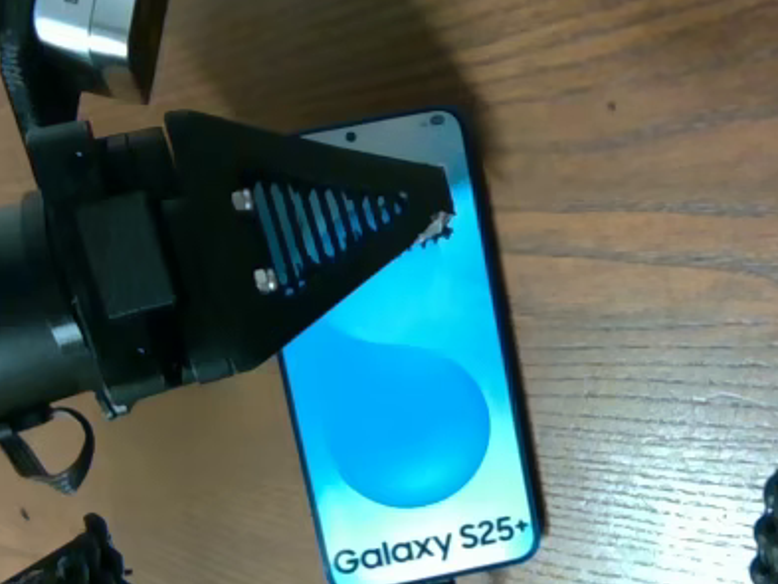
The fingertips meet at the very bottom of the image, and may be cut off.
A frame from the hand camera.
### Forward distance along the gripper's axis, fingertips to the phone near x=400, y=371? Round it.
Approx. 0.13 m

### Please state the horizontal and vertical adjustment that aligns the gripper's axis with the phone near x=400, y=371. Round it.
0.01 m left and 0.03 m down

